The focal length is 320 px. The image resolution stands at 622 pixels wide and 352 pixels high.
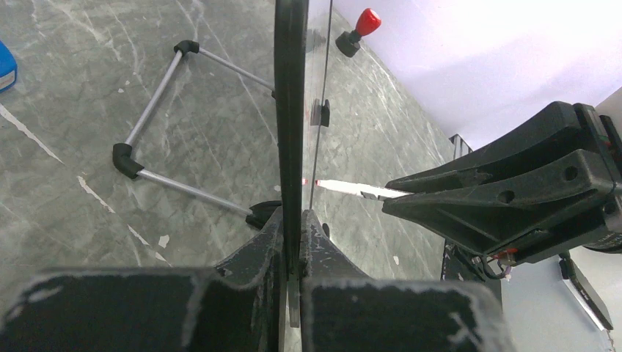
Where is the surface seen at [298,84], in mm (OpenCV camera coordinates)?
(-3, -22, 73)

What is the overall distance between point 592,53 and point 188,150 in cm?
71.1

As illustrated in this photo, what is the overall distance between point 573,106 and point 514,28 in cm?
52.7

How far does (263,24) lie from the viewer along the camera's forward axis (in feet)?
1.38

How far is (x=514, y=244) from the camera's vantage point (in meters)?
0.21

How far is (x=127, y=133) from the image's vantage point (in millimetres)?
223

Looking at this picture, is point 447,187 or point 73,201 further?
point 447,187

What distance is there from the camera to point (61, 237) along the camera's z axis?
0.556 feet

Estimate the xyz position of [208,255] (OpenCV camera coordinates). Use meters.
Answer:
(-0.070, 0.053, 0.217)

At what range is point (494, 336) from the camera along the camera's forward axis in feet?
0.10

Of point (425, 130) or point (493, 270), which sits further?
point (425, 130)

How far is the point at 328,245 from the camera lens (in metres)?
0.10

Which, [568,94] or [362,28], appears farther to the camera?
[568,94]

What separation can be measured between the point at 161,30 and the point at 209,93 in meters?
0.07

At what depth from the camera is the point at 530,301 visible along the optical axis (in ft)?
1.72

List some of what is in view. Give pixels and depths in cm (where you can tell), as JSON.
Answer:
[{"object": "white marker", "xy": [345, 188], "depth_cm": 23.2}, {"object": "wire stand", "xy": [158, 95]}]

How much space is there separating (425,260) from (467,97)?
1.484ft

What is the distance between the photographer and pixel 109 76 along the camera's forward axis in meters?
0.23
